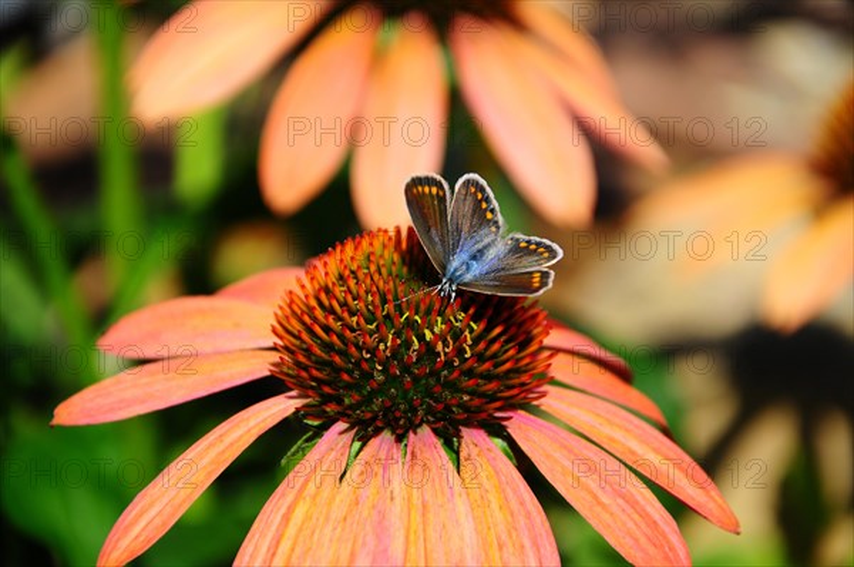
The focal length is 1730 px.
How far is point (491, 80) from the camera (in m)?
0.259
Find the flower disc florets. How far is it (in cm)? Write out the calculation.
Location: (404, 342)
Edges: (276, 314), (547, 373)
Span in the image = sqrt((547 - 276)^2 + (373 - 314)^2) = 277 px
Physical span: about 3.5 cm
Depth = focal length * physical span / span in the image = 1730 * 3.5 / 277 = 21.9 cm
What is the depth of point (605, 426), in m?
0.223
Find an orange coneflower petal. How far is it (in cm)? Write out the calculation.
Location: (162, 385)
Edges: (54, 413), (276, 356)
Span in the image = sqrt((276 - 54)^2 + (413 - 356)^2) = 229 px
Physical span: about 2.9 cm
Depth = focal length * physical span / span in the image = 1730 * 2.9 / 229 = 21.9 cm
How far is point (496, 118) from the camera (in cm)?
25.3
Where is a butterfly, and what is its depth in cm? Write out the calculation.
Location: (476, 240)
Edges: (406, 187), (545, 289)
Span in the image = sqrt((545 - 406)^2 + (289 - 187)^2) = 172 px
Physical span: about 2.2 cm
Depth = focal length * physical span / span in the image = 1730 * 2.2 / 172 = 22.1 cm
